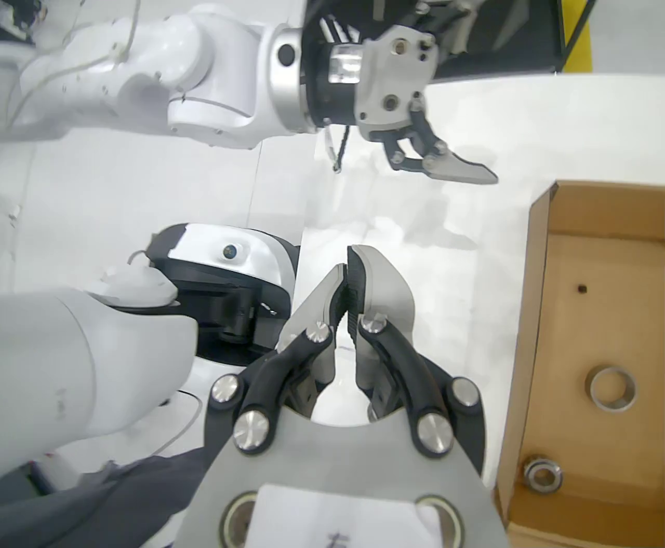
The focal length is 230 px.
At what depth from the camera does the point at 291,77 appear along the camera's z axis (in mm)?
167

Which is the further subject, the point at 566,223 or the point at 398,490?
the point at 566,223

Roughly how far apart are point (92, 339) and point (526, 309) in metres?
0.551

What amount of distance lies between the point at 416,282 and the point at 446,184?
0.137m

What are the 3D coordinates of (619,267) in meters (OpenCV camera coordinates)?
(0.275, 0.012, 0.239)

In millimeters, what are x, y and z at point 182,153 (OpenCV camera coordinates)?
(-957, -576, 1300)

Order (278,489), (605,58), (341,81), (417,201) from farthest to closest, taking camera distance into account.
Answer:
1. (605,58)
2. (417,201)
3. (341,81)
4. (278,489)

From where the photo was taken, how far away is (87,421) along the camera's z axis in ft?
1.017

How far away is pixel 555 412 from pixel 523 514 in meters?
0.101

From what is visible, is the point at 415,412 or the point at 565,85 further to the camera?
the point at 565,85

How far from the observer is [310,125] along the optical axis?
195 millimetres

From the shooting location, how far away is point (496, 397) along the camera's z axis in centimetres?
27.1

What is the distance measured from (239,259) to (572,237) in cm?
81.6

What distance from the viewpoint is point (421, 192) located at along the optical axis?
12.45 inches

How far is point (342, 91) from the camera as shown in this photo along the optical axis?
0.572ft

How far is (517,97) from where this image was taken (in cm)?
29.0

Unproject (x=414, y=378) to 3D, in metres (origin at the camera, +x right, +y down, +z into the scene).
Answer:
(0.018, 0.035, 0.067)

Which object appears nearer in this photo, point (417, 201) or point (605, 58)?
point (417, 201)

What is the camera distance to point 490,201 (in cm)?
29.0

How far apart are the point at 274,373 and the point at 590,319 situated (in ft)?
1.082

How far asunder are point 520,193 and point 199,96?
1.114 feet

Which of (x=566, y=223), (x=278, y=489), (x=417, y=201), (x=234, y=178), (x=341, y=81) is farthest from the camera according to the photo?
(x=234, y=178)

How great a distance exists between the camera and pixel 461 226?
298 mm
